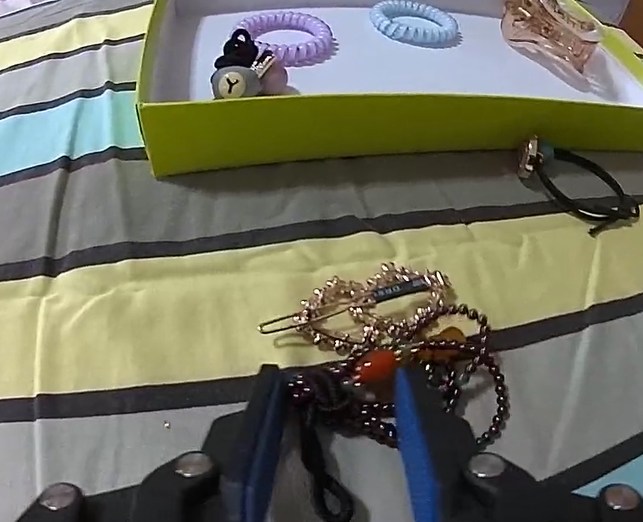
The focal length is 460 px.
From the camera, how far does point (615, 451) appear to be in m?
0.119

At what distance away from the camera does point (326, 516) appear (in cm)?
10.8

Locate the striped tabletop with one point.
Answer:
(49,285)

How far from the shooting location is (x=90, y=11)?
0.830 feet

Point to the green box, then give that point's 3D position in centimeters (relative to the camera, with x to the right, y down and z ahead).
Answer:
[405,122], at (3.2, -5.3, 16.7)

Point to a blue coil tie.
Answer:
(414,22)

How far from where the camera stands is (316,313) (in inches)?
5.53

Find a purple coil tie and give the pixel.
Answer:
[294,37]

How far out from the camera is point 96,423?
0.115 m

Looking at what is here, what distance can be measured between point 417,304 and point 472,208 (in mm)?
52

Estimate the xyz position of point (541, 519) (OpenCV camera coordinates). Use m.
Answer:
(0.036, 0.043, 0.060)

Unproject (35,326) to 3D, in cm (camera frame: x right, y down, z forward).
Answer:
(-9.5, 2.2, 12.9)

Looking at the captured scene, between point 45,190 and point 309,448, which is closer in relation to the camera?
point 309,448

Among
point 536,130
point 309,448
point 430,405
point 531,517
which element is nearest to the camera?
point 531,517

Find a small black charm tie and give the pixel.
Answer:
[238,70]

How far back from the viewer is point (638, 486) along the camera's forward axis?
11.1cm

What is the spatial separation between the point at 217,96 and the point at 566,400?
176mm

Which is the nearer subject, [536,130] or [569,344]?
[569,344]

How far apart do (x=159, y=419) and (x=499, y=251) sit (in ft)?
0.424

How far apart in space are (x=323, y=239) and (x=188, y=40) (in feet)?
0.505

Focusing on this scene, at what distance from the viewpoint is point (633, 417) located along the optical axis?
0.126 meters

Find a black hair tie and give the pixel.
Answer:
(583, 182)

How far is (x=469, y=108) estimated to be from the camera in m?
0.164
